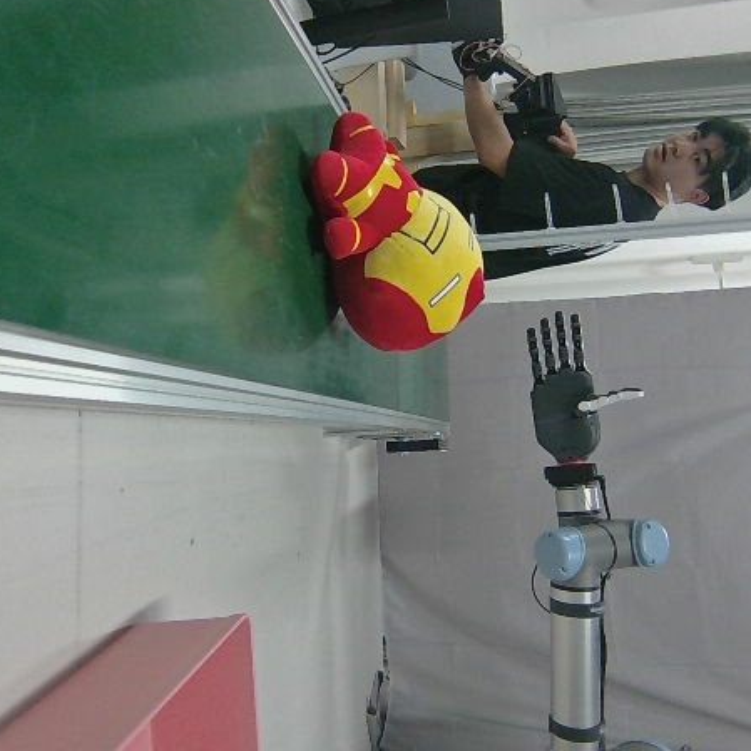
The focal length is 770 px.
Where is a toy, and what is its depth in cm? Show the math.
Pixel: (405, 253)
Opposite edges: (335, 283), (429, 191)
Size in the image = √((429 − 335)² + (283 − 191)²) = 132 px
Physical size ≈ 10.3 cm
Distance = focal length × physical size ÷ size in the image = 770 × 10.3 ÷ 132 = 60.1 cm
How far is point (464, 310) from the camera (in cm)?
64.4
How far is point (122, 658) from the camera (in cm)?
60.1
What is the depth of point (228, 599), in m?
0.882
